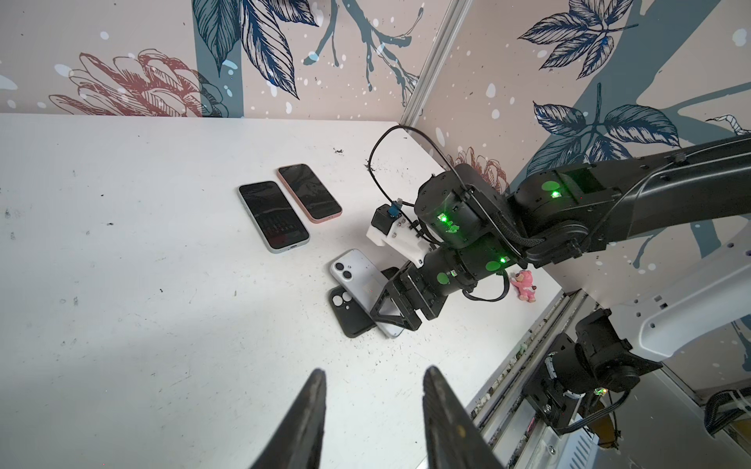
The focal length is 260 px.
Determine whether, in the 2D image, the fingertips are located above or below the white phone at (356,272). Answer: below
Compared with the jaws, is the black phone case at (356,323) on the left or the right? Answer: left
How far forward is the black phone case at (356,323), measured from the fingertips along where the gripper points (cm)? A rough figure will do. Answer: 23 cm
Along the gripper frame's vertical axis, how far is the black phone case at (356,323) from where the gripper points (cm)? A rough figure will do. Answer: down: 21 cm
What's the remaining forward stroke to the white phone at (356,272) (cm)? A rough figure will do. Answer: 31 cm
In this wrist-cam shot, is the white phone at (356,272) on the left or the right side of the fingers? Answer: left
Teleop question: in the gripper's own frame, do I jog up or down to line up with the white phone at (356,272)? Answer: down
